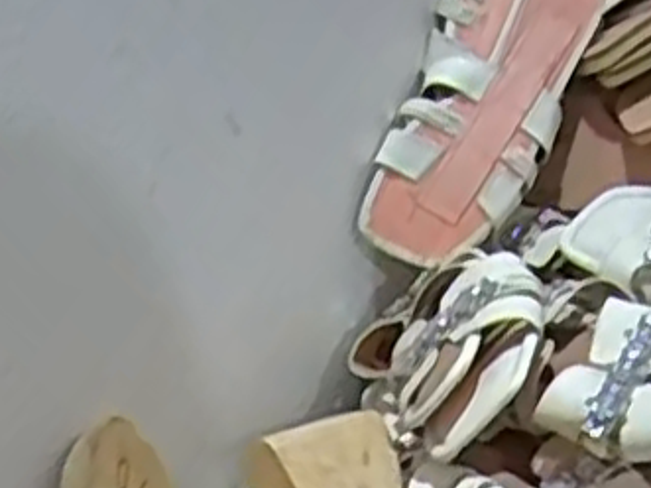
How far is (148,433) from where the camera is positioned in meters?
0.646

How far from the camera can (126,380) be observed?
2.038 ft

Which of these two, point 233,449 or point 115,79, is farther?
point 233,449

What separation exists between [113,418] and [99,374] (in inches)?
0.88

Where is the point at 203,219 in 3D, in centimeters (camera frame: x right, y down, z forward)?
(-6.4, -1.3, 64.8)

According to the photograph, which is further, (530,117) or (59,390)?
(530,117)

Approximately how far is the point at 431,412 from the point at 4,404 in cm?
20.8

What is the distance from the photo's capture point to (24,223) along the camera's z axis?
551 mm

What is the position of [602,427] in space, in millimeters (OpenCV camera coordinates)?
(137, 91, 588)

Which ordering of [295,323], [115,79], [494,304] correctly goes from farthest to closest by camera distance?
[295,323], [494,304], [115,79]

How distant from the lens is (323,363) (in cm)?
77.2

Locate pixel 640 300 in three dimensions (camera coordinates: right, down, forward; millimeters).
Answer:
(176, 31, 668)

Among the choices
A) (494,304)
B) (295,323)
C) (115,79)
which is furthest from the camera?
(295,323)

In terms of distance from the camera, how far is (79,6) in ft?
1.848

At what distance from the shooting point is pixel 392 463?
2.198 ft

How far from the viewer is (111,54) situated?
583 mm

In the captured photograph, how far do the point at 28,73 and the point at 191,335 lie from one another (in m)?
0.176

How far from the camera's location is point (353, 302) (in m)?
0.784

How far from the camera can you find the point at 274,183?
0.705 meters

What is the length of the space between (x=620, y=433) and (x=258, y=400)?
221mm

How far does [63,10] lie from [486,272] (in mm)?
267

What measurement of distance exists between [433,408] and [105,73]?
229 mm
